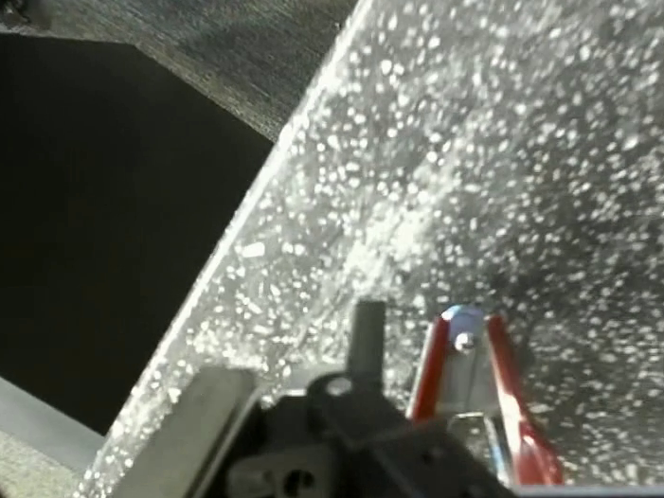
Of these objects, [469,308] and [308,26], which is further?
[308,26]

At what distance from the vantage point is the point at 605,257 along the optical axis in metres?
0.191

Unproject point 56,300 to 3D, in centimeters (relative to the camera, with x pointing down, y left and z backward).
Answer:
(2.6, 13.4, -36.0)

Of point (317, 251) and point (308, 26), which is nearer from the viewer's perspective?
point (317, 251)

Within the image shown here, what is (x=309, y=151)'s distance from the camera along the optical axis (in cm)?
19.1

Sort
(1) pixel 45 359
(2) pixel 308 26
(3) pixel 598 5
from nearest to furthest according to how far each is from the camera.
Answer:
(3) pixel 598 5
(1) pixel 45 359
(2) pixel 308 26

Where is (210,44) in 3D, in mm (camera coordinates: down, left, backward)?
(-299, 174, -1057)

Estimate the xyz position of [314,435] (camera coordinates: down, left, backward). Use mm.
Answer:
(31, 3, -114)

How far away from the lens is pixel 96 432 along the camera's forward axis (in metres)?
0.290

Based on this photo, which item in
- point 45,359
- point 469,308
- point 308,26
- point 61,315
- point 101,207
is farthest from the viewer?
point 308,26

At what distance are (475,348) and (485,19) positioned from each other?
8.7 cm

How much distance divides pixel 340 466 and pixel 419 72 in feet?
0.389

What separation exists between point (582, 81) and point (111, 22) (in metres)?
0.997

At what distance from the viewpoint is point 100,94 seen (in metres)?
0.778

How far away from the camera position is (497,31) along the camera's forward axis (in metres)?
0.178

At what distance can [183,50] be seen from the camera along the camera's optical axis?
1060 mm

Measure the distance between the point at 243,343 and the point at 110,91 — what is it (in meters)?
0.679

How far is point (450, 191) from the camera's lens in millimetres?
190

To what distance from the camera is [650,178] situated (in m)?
0.184

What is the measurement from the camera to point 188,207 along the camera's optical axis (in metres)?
0.599

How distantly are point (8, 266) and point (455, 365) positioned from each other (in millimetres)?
264

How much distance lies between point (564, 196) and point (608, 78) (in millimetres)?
33

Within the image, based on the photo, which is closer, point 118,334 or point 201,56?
point 118,334
